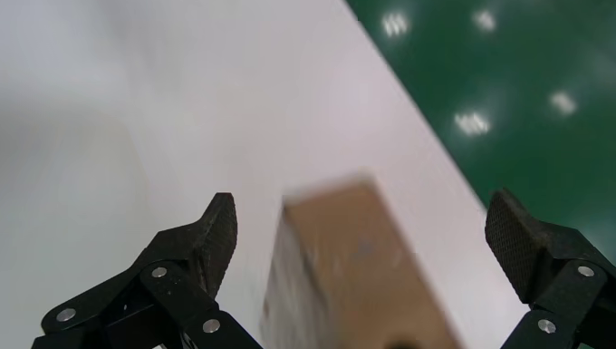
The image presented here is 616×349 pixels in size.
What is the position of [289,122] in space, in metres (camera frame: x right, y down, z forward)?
(-0.021, -0.061, 0.475)

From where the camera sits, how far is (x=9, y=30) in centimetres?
50.4

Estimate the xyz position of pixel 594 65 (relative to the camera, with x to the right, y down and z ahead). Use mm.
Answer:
(1224, -466, 1594)

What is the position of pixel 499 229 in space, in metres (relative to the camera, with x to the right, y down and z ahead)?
(0.068, 0.019, 0.134)

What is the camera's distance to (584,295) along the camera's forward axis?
8.3cm

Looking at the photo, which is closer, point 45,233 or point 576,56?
point 45,233

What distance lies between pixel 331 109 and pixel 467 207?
7.92 inches

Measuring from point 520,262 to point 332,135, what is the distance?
1.194 ft

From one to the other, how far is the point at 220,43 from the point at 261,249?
11.49 inches

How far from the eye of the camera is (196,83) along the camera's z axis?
1.614 feet

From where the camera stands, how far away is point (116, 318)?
0.094 m

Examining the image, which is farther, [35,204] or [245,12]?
[245,12]

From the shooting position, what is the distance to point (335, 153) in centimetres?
45.8

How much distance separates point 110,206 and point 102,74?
178 millimetres

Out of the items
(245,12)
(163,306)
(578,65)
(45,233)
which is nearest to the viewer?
(163,306)

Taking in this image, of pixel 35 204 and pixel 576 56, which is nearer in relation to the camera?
pixel 35 204

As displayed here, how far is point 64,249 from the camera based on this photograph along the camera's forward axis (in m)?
0.375

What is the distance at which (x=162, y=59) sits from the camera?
50.7 cm

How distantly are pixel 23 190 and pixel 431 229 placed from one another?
413 mm

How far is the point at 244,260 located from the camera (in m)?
0.382

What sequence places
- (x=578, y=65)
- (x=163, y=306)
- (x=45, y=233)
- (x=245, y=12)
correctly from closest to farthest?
(x=163, y=306)
(x=45, y=233)
(x=245, y=12)
(x=578, y=65)

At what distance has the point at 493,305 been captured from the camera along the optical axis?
1.246 feet

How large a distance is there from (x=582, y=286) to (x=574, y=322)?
0.015 m
